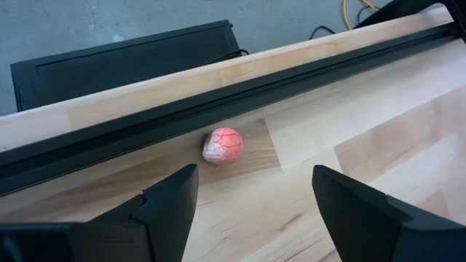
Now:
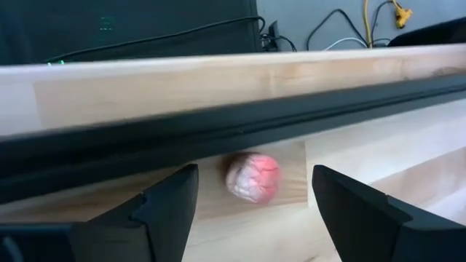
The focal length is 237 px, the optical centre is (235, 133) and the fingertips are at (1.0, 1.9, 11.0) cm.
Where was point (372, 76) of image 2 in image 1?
[308, 58]
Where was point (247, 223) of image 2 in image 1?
[230, 188]
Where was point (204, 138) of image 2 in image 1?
[177, 119]
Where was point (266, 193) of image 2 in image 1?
[230, 150]
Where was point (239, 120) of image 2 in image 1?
[199, 104]
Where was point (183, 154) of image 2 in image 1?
[165, 132]
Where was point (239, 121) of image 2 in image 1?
[197, 104]
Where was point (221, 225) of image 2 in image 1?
[209, 191]
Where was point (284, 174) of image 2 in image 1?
[252, 145]
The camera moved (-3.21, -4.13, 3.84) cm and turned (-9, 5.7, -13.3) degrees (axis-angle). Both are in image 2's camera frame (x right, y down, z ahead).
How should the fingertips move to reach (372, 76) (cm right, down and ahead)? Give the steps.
Same point in image 1: (308, 58)
Lens distortion: small
Corrected for the turn = (308, 58) rotated by (9, -5.7, 13.3) degrees = (306, 35)
Shift in x = 306 - 372 = -66 px
Pixels from centre = 306 - 235 = 71 px
Depth = (focal length * move right - pixels from centre * move ahead) / shift = (237 * (-3.21) - 71 * 3.84) / (-66) = (-760.77 - 272.64) / (-66) = -1033.41 / (-66) = 15.7 cm
Right of the camera: about 9.3 cm
Down from the camera: about -3.8 cm
From the fingertips = (right, down, depth) - fingertips = (9.3, -3.8, 15.7) - (1.0, 1.9, 11.0) = (8.3, -5.7, 4.7) cm
Between the fingers? no
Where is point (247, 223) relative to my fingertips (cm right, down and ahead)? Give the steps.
Same point in image 1: (230, 188)
Lens distortion: small
Corrected for the turn = (230, 188) rotated by (9, -5.7, 13.3) degrees = (199, 145)
Shift in y = 145 - 223 = -78 px
Pixels from centre = 145 - 133 = 12 px
Depth = (focal length * move down - pixels from centre * move ahead) / shift = (237 * (-4.13) - 12 * 3.84) / (-78) = (-978.81 - 46.08) / (-78) = -1024.89 / (-78) = 13.1 cm
Right of the camera = (x - centre x) * depth / focal length = (247 - 235) * 13.1 / 237 = 0.7 cm
Down from the camera = (y - centre y) * depth / focal length = (223 - 133) * 13.1 / 237 = 5.0 cm
From the fingertips = (right, down, depth) - fingertips = (0.7, 5.0, 13.1) - (1.0, 1.9, 11.0) = (-0.3, 3.1, 2.1) cm
Between the fingers? no
